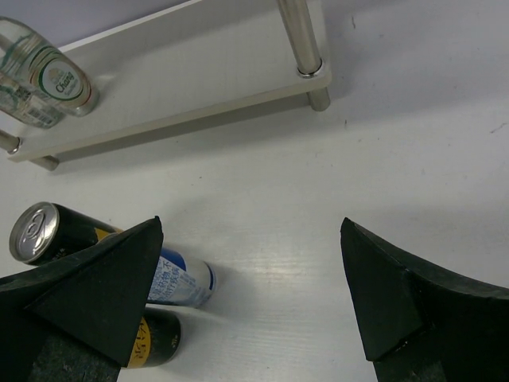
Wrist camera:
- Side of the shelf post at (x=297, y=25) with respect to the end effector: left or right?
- Right, judging by the image.
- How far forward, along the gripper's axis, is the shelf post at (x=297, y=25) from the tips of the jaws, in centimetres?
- About 21.0 centimetres, forward only.
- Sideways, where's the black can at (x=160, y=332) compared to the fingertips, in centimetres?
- Just about 9.4 centimetres to the left.
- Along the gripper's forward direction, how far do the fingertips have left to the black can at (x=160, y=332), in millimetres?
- Roughly 6 millimetres.
